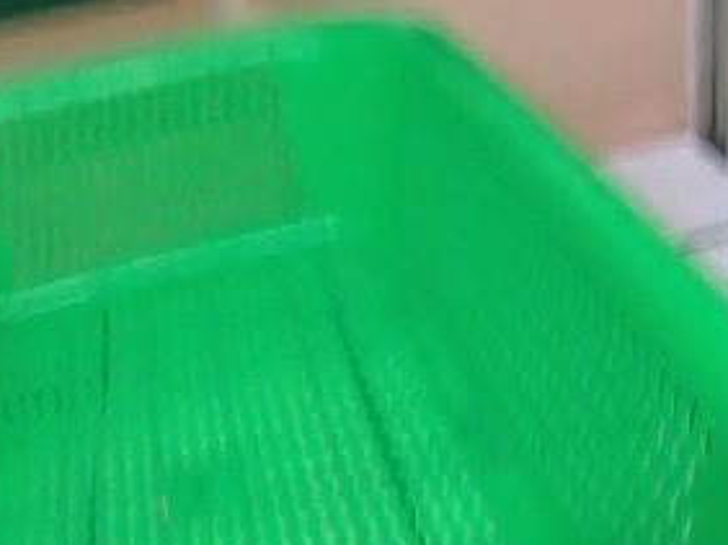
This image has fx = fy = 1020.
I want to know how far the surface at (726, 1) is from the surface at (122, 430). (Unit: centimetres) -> 36 centimetres.
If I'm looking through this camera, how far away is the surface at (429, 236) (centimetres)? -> 40 centimetres.
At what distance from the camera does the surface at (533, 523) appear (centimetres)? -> 29 centimetres.
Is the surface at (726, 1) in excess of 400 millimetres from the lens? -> Yep.
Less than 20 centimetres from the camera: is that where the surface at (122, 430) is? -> Nope.
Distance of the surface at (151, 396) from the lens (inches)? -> 15 inches.
